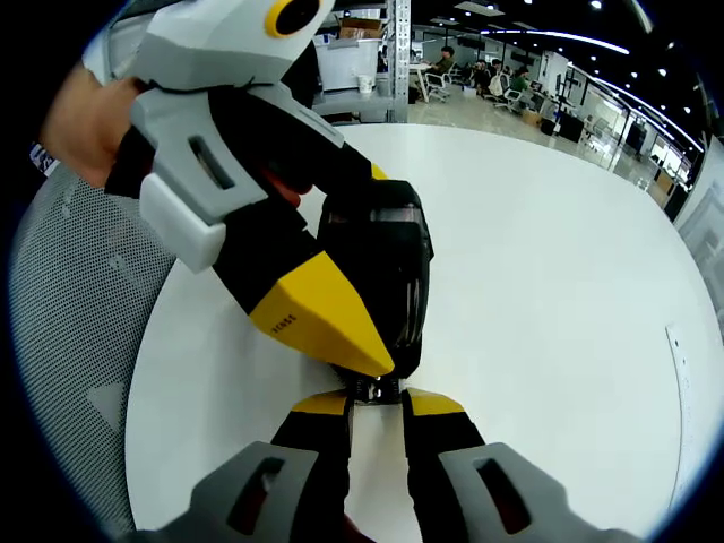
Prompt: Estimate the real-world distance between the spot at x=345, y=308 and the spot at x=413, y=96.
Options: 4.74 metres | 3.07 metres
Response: 4.74 metres

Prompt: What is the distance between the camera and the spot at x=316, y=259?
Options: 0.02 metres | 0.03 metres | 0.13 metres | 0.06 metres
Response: 0.06 metres

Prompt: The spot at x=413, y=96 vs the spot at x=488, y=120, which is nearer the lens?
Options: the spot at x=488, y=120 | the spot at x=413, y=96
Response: the spot at x=488, y=120

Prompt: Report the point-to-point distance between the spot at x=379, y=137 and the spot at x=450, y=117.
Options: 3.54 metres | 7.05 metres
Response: 3.54 metres

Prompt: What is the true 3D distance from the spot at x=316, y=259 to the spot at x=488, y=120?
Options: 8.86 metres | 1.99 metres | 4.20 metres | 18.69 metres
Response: 4.20 metres

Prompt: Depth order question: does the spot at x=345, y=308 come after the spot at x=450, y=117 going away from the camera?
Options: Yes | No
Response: No

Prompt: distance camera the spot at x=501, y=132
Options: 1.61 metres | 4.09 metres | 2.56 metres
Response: 2.56 metres

